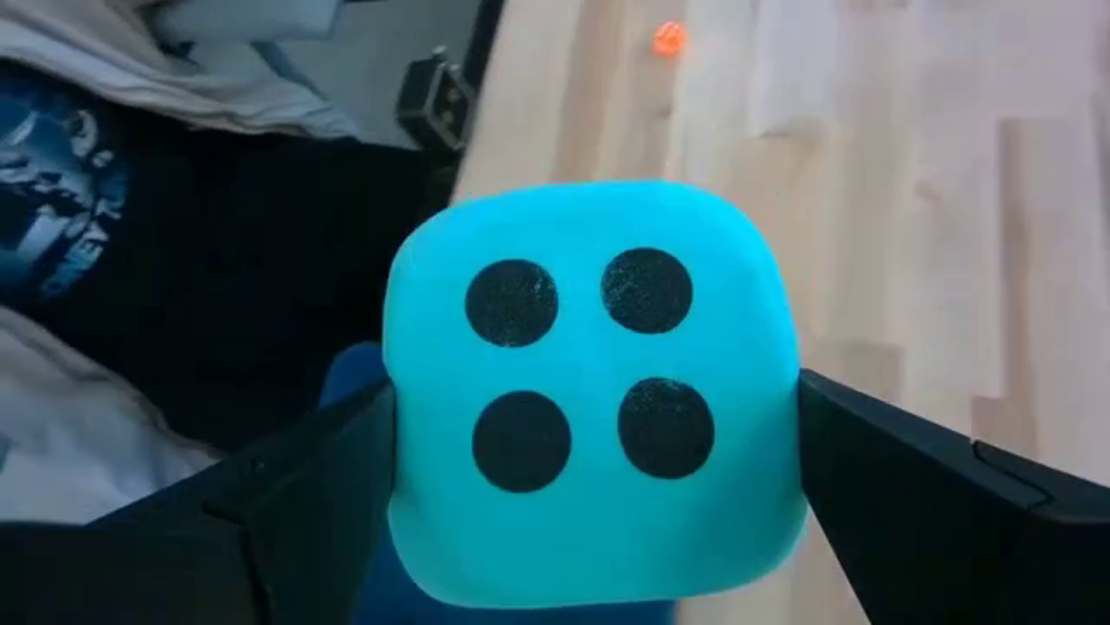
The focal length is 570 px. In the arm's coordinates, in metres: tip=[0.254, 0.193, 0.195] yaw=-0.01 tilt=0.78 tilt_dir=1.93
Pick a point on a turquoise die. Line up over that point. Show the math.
Turquoise die: at (590, 391)
Going straight down, the gripper lands at: (606, 405)
Gap right in the image ≈ 0.000 m
Gap up in the image ≈ 0.001 m
Image right, in the arm's axes = (cos(yaw), sin(yaw)) = (cos(-0.01), sin(-0.01)) = (1.000, -0.010)
Image up, in the arm's axes = (-sin(yaw), cos(yaw)) = (0.010, 1.000)
Move = gap right * image right + gap up * image up = 0.000 * (1.000, -0.010) + 0.001 * (0.010, 1.000) = (0.000, 0.001) m
Target = tip + move = (0.254, 0.193) + (0.000, 0.001) = (0.254, 0.194) m
Length of the move = sqrt(0.000^2 + 0.001^2) = 0.001 m
Already lined up (within 0.02 m)? 0.001 < 0.02, so yes
